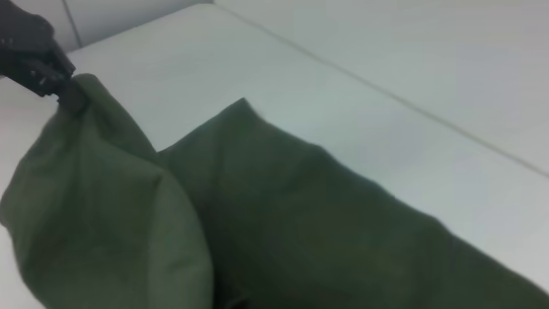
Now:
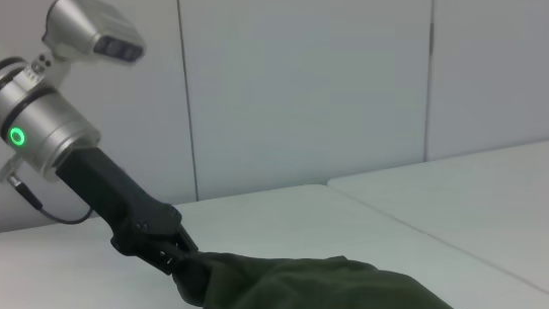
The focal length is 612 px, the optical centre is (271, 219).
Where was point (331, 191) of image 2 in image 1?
[216, 13]
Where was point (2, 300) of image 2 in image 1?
out of view
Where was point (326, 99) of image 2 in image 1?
out of view
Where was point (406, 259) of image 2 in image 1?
[291, 92]
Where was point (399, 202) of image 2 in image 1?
[284, 16]
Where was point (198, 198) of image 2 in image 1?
[77, 44]
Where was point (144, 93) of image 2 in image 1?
out of view
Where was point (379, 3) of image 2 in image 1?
out of view
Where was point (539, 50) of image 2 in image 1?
out of view
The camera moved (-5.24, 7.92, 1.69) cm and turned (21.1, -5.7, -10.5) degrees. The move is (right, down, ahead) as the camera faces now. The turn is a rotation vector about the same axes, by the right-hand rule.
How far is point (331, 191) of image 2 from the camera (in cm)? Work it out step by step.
Match in image 1: (216, 13)
Lens distortion: small
Without the rotation = (216, 13) rotated by (-21.1, 5.7, 10.5) degrees = (295, 244)
Parallax in y = 244 − 191 = 53 px
Pixels from centre = 244 − 219 = 25 px
Depth = (focal length × move down − pixels from centre × move ahead) / parallax = (612 × 7.92 − 25 × 1.69) / 53 = (4847.04 − 42.25) / 53 = 4804.79 / 53 = 90.7 cm
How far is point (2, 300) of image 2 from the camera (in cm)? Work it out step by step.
Match in image 1: out of view, so can't triangulate
Depth by eye ≈ 60.3 cm
